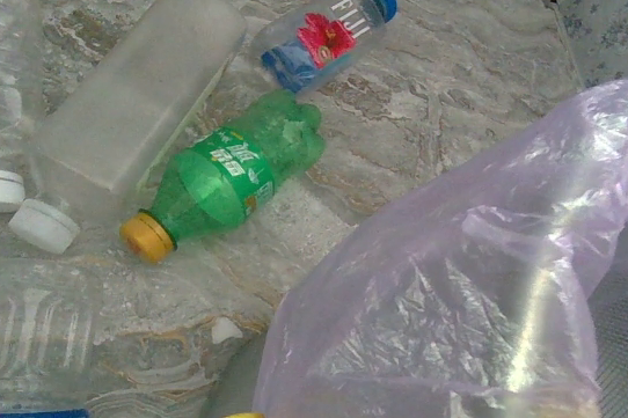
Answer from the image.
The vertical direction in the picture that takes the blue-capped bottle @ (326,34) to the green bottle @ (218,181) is down.
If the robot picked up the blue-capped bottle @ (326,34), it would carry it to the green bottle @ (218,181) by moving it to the left in the frame.
